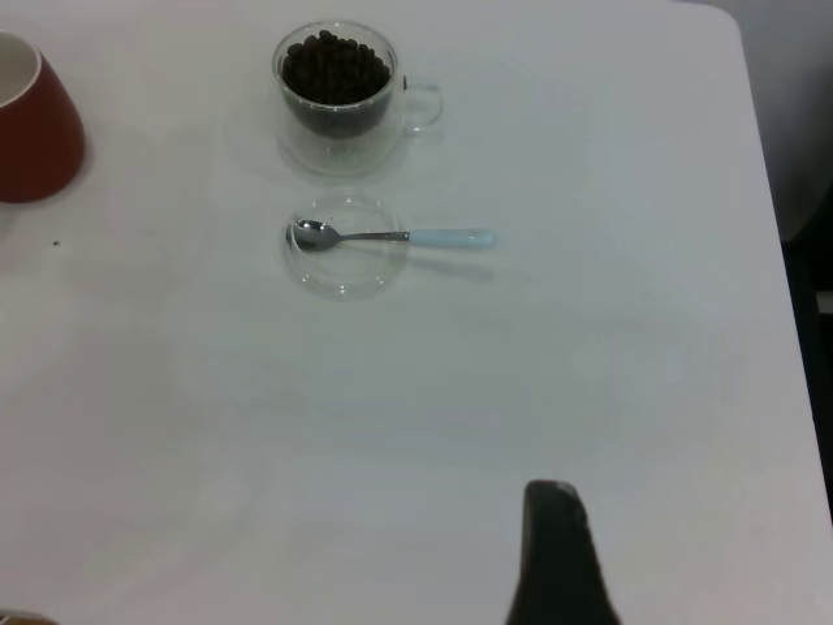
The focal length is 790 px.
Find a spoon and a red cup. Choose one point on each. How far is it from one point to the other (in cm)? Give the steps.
Spoon: at (314, 235), depth ≈ 55.3 cm
Red cup: at (42, 130), depth ≈ 52.6 cm
Difference in the image plane ≈ 18.7 cm
Depth difference = 55.3 - 52.6 = 2.7 cm
Straight-line distance = √(difference in the image plane² + depth difference²) = √(18.7² + 2.7²) = 18.9 cm
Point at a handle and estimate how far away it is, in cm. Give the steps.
Location: (456, 240)
Opposite edges: (409, 238), (496, 238)
Apparent size = 496 - 409 = 87 px
Physical size ≈ 6.2 cm
Depth = focal length · physical size / apparent size = 790 · 6.2 / 87 = 56.3 cm
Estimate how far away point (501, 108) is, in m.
0.630
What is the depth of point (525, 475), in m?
0.481
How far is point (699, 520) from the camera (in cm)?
47.3
